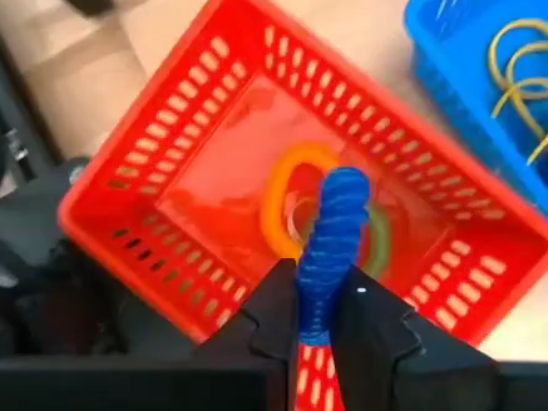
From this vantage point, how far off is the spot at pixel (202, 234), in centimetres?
The camera is 20.7 centimetres from the spot at pixel (202, 234).
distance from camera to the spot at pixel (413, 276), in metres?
Estimated at 0.199 metres.
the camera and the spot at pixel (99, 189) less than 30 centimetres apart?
Yes
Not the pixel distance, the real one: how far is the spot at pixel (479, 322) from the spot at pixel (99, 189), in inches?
My estimate is 6.0 inches.
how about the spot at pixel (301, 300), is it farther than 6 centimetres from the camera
Yes
